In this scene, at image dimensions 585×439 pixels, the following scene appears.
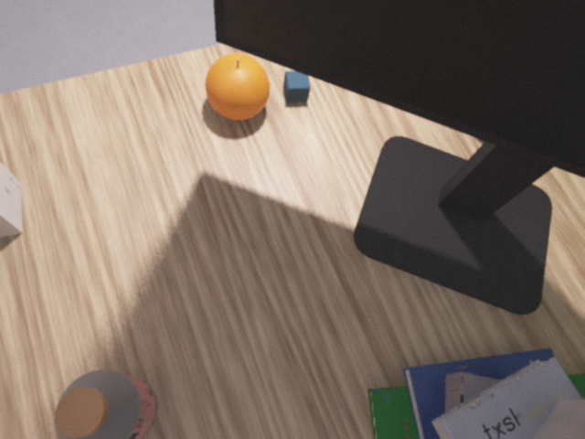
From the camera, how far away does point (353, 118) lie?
1.847 feet

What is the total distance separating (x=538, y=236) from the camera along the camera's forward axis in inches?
20.24

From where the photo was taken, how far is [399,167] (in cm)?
52.9

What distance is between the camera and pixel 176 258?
46.5 cm

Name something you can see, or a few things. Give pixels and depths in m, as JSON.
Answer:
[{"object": "cube", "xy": [296, 87], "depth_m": 0.536}, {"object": "monitor", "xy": [461, 86], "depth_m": 0.341}, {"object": "bottle", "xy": [106, 407], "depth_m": 0.295}]

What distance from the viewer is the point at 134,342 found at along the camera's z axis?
1.401ft

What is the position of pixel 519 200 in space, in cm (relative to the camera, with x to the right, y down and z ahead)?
(27.5, -2.3, 53.1)

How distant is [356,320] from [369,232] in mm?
98

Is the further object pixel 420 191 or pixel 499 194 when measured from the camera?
pixel 420 191

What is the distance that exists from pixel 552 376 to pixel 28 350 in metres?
0.473

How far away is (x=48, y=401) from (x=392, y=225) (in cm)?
38.5

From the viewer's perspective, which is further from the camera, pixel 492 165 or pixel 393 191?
pixel 393 191

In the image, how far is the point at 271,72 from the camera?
0.577m

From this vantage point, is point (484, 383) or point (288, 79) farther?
point (288, 79)

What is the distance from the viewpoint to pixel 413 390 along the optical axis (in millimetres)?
413

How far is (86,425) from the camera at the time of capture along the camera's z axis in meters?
0.284

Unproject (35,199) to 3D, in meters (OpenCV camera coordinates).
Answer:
(-0.278, -0.021, 0.472)

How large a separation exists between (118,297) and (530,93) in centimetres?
40.9
